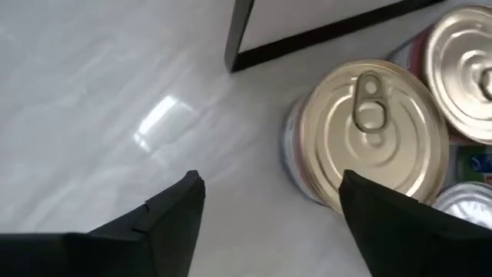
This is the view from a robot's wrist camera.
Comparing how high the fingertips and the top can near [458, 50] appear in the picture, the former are lower.
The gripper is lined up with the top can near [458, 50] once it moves 11 cm right and 6 cm up.
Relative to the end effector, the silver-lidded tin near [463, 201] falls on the right.
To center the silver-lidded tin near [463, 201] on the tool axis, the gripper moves 11 cm right and 2 cm down.
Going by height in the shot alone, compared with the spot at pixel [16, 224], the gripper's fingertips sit higher.
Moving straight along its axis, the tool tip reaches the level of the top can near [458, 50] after 6 cm.
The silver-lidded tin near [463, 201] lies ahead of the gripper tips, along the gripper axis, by 2 cm.
